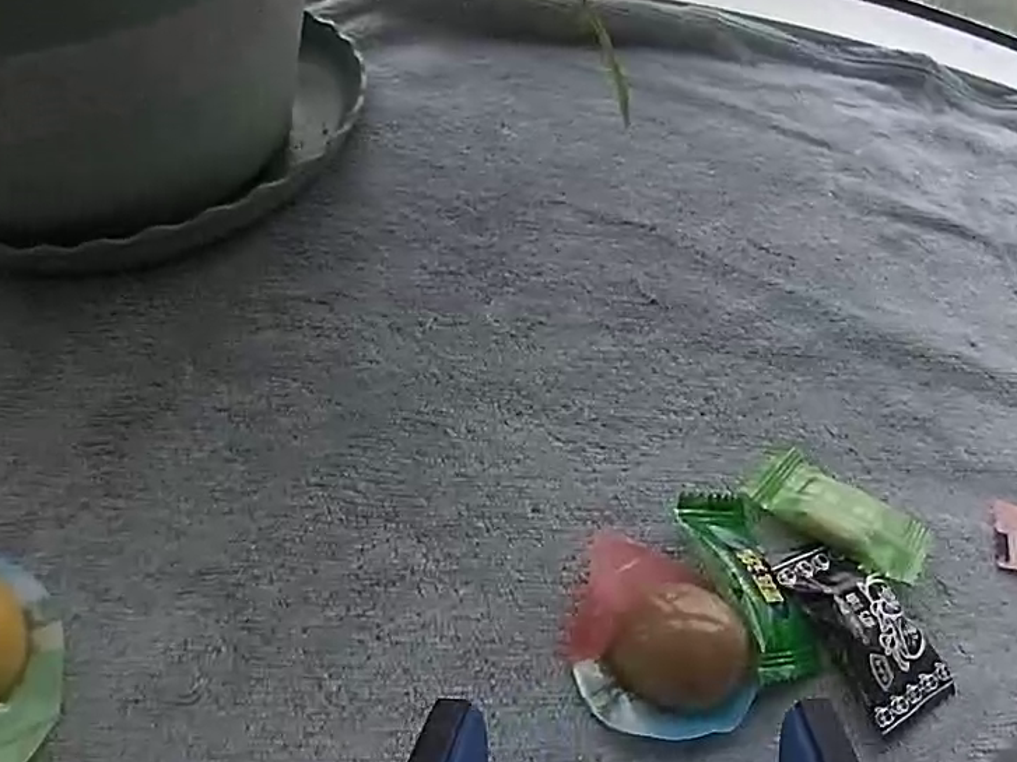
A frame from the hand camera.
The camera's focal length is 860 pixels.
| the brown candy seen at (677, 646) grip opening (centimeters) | 2.7 |
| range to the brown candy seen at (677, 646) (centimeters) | 17.2 |
